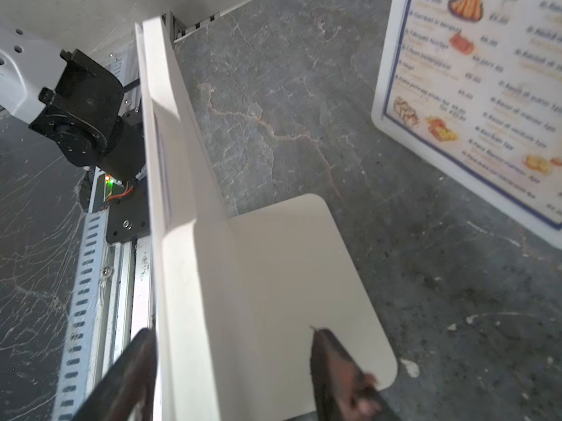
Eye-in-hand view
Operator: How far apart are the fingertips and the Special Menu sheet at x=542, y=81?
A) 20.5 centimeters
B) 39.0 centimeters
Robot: A
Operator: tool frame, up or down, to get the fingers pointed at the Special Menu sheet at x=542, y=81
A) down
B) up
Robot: B
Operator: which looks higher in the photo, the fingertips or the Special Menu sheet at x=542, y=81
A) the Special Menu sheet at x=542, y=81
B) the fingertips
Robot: A
